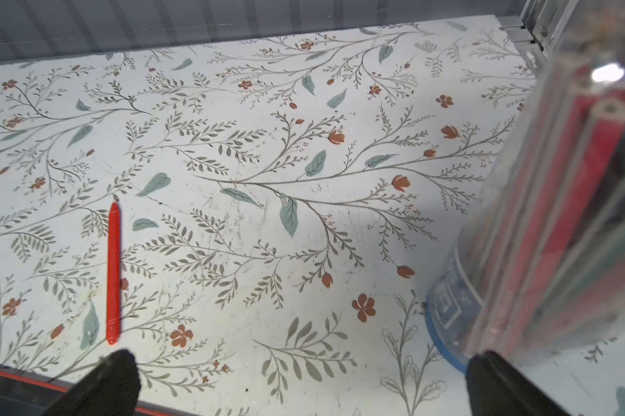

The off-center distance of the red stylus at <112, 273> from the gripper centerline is 15.1 centimeters to the left.
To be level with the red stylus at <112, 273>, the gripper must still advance 13.8 centimeters.
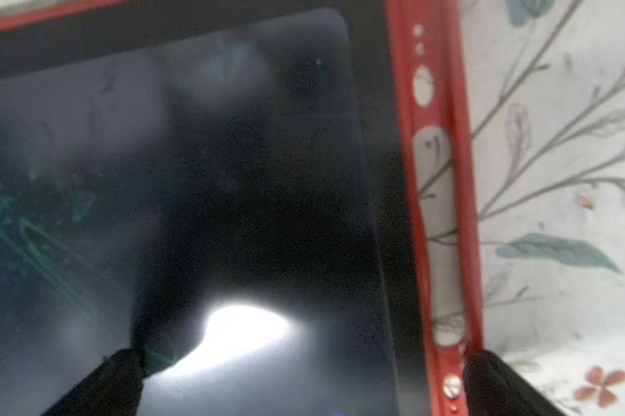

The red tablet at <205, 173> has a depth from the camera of 8.5 centimeters.
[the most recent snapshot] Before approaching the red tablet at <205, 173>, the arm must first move 2.6 centimeters to the left and 5.1 centimeters up.
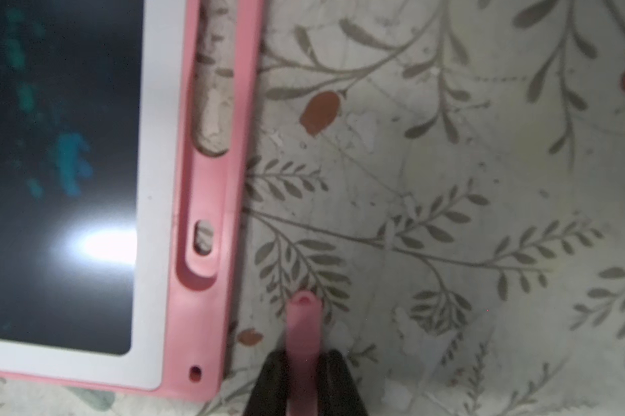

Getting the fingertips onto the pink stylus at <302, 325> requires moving 0.2 centimeters to the left, 1.4 centimeters up and 0.2 centimeters forward.
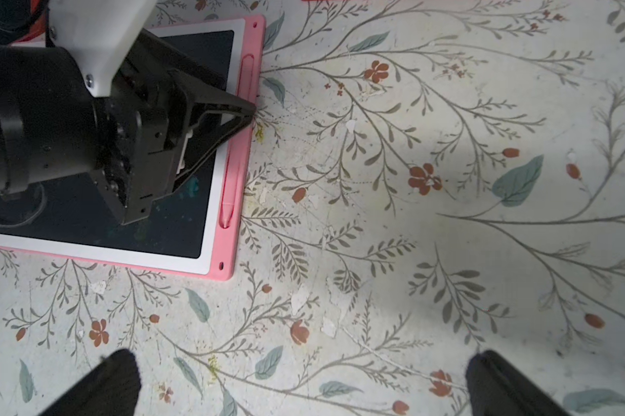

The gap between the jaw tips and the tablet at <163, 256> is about 17.9 centimeters.
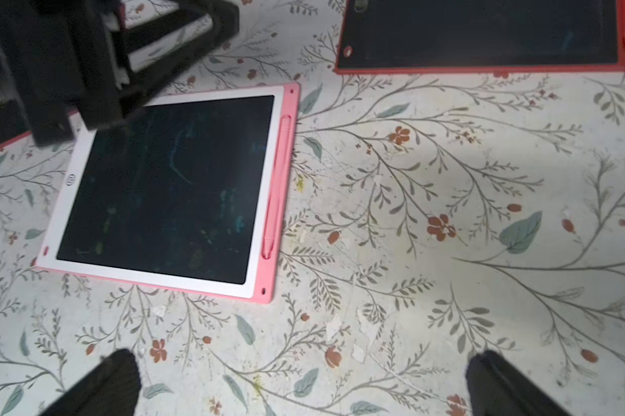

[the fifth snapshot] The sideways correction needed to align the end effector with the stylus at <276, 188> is 3.0 centimeters to the left.
